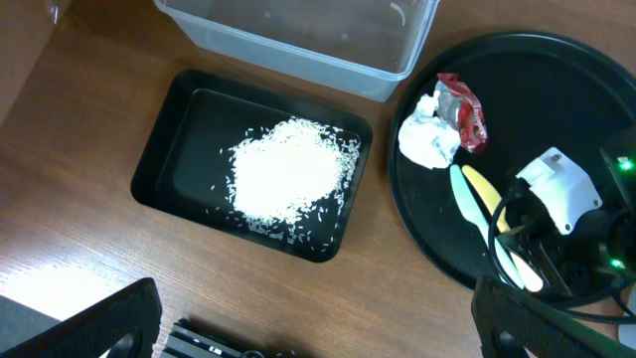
To reach the shallow black tray near (215, 105), does the red wrapper need to go left or right, judging by the image?

Left.

After a forward step of 800 mm, would the gripper's fingertips sit short of the shallow black tray near (215, 105)?

No.

